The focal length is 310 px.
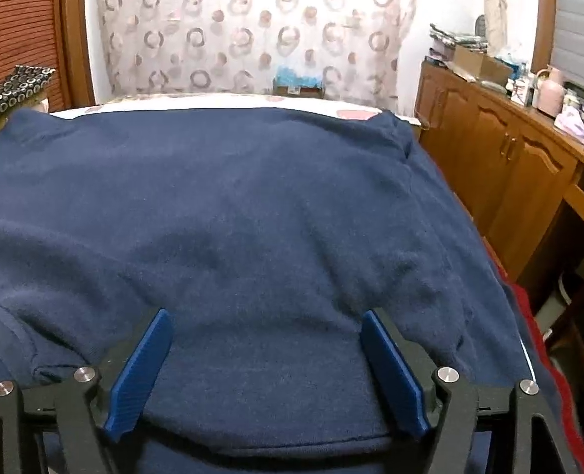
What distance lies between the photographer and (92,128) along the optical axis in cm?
28.8

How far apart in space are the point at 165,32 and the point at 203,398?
2274 mm

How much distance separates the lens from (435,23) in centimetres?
156.6

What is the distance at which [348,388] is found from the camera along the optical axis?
0.323 feet

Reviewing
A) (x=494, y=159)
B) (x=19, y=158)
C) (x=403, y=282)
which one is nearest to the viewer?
(x=403, y=282)

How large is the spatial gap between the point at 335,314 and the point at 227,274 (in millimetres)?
50

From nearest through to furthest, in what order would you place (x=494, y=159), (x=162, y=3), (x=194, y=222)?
(x=194, y=222), (x=494, y=159), (x=162, y=3)

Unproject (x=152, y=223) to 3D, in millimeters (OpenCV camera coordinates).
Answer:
(-78, -8, 162)

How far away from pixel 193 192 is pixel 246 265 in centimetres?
7.2

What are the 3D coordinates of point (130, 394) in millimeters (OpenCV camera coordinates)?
(-44, 45, 70)

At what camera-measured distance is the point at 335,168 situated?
191 millimetres

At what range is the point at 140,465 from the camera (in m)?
0.08

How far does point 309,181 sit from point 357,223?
43 millimetres

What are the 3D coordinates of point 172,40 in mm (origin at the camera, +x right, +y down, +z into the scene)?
(-786, -1344, 1687)

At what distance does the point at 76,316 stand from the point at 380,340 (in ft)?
0.40

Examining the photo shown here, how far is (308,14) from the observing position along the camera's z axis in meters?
1.61

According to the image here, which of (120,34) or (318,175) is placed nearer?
(318,175)

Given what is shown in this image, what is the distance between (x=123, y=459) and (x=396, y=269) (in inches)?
5.33

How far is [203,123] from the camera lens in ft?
0.90

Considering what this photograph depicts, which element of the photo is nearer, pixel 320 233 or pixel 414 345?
pixel 414 345

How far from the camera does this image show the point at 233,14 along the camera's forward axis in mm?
1604

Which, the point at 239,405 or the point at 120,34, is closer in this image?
the point at 239,405

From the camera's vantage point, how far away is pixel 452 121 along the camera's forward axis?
1.48 m
